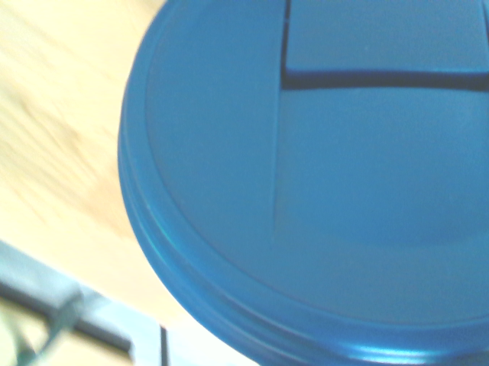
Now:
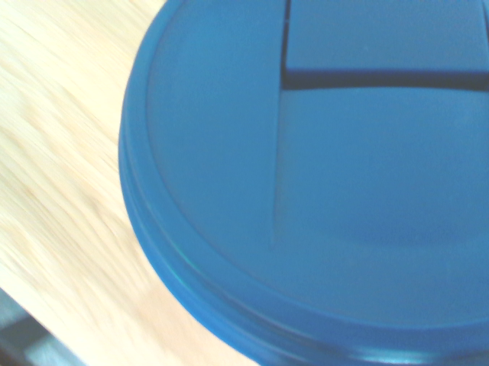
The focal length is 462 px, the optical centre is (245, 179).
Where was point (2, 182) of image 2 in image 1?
out of view
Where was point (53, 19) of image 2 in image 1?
out of view
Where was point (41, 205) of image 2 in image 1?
out of view
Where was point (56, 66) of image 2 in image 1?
out of view
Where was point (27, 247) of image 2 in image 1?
out of view
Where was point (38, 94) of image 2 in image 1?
out of view
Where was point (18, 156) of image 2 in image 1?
out of view
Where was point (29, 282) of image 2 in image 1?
out of view
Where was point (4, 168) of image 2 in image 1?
out of view
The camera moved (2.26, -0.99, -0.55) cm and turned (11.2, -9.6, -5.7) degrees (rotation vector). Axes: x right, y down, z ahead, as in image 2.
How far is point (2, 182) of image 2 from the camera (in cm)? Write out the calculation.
In image 1: out of view, so can't triangulate
Depth ≈ 36.0 cm
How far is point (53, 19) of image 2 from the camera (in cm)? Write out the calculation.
In image 1: out of view, so can't triangulate
Depth ≈ 36.9 cm
